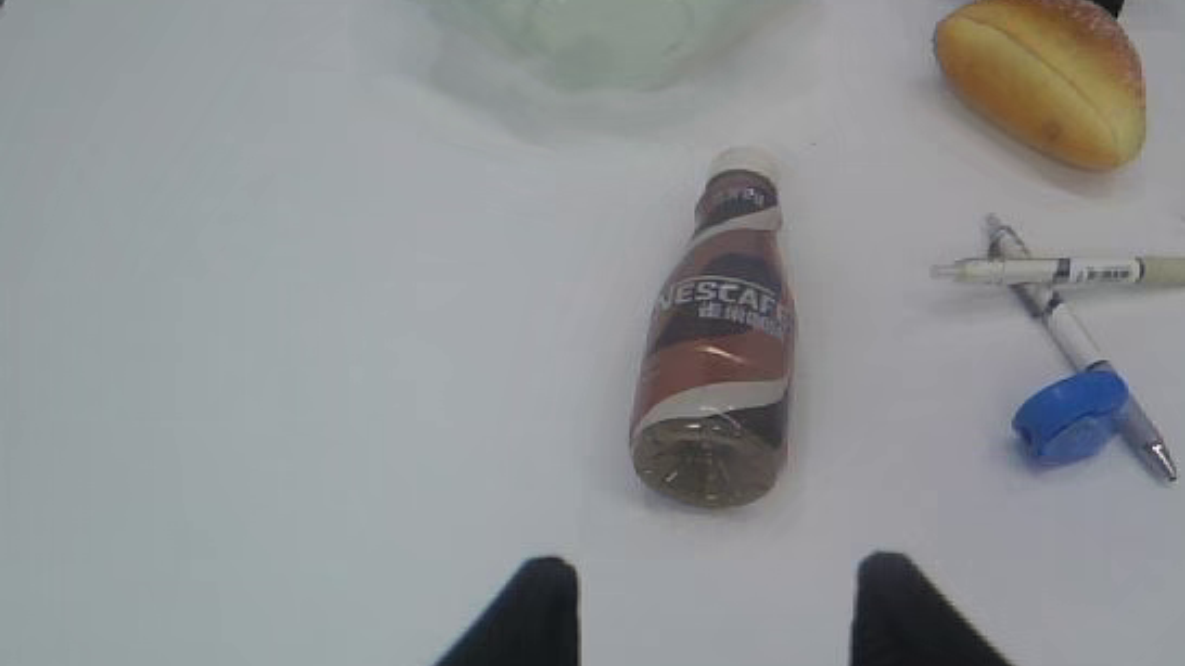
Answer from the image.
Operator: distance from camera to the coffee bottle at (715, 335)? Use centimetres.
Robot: About 38.6 cm.
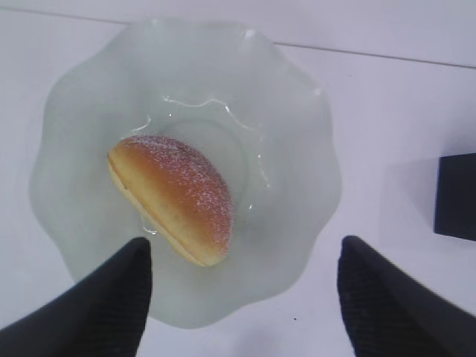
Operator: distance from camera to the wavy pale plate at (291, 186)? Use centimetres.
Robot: About 30.3 cm.
